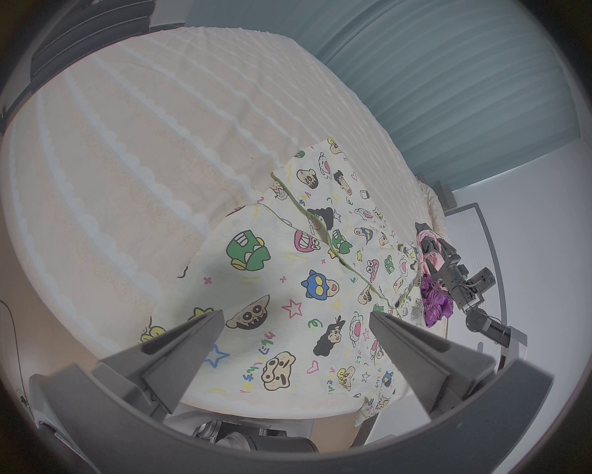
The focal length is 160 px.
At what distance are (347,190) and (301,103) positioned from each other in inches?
10.46

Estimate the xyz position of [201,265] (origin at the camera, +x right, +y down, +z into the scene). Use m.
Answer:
(-0.089, 0.027, 0.140)

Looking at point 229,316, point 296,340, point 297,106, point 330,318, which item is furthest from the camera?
point 297,106

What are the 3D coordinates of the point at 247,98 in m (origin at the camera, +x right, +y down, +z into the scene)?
(-0.090, -0.261, 0.239)

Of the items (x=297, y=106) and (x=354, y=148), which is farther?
(x=354, y=148)

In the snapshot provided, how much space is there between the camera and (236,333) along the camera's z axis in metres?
0.14

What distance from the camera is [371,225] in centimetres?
34.7

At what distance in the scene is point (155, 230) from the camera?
0.408 ft

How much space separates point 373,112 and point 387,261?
135.8 cm

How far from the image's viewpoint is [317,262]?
226 mm

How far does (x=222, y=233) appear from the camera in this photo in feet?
0.53

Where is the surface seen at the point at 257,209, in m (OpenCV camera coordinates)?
(-0.044, -0.033, 0.189)

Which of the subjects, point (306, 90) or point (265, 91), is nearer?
point (265, 91)

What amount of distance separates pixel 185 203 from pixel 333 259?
212 millimetres

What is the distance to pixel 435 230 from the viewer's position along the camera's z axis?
861 mm

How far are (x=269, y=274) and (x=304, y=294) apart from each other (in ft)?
0.19

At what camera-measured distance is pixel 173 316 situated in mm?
112

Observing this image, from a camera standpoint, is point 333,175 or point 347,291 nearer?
point 347,291

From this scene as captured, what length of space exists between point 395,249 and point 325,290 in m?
0.31

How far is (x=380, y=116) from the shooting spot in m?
1.03

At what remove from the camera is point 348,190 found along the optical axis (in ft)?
1.11

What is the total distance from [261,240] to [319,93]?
22.90 inches

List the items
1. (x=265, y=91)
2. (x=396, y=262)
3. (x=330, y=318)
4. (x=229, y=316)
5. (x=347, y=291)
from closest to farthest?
(x=229, y=316) < (x=330, y=318) < (x=347, y=291) < (x=265, y=91) < (x=396, y=262)
